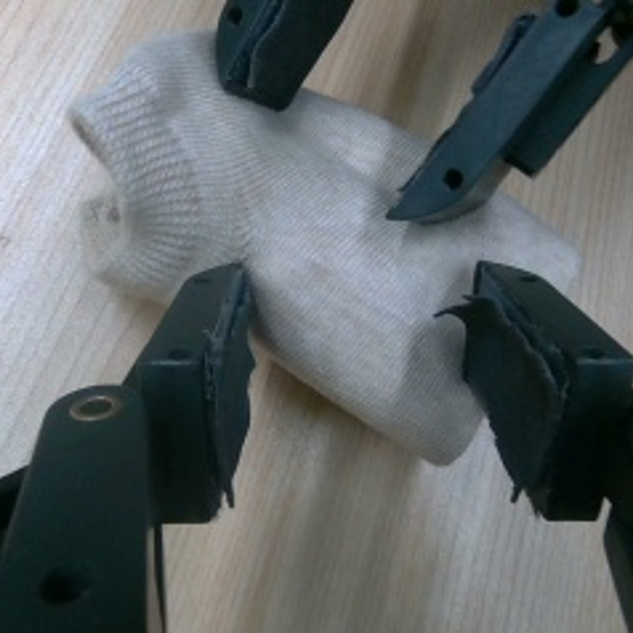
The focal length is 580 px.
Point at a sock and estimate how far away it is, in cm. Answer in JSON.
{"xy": [325, 227], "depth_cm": 9.8}
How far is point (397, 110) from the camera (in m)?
0.14
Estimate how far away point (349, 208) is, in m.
0.10
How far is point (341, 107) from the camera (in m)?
0.11
